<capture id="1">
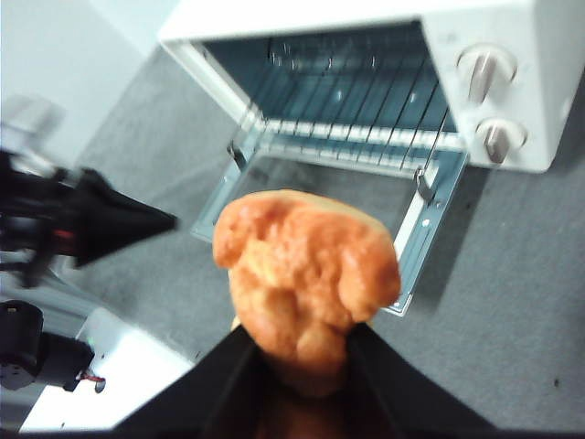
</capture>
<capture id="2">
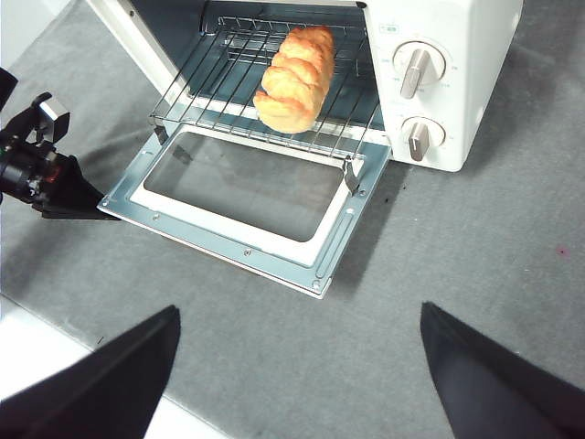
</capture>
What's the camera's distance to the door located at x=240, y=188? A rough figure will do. I'd estimate 48 centimetres.
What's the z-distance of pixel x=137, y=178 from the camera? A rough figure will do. That's 50 centimetres.
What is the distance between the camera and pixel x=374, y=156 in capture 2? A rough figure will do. About 40 centimetres.
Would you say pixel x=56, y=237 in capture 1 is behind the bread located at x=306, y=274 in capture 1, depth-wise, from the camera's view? Yes.
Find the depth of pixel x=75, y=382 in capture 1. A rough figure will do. Pixel x=75, y=382 in capture 1 sits about 57 centimetres away.
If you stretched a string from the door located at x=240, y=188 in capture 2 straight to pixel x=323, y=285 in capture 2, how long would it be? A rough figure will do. I'd say 18 centimetres.
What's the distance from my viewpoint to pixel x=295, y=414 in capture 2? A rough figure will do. Roughly 35 centimetres from the viewpoint.
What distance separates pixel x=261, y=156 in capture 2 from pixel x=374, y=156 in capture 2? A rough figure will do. Close to 15 centimetres.
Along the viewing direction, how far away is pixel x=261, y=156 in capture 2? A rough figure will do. 50 centimetres.
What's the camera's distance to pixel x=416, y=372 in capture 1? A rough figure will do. I'd estimate 8 centimetres.
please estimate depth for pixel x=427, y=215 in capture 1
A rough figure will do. The depth is 40 centimetres.
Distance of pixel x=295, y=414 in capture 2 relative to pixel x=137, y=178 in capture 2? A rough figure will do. Roughly 32 centimetres in a straight line.
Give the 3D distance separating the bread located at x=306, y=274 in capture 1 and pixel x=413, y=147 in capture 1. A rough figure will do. roughly 35 centimetres
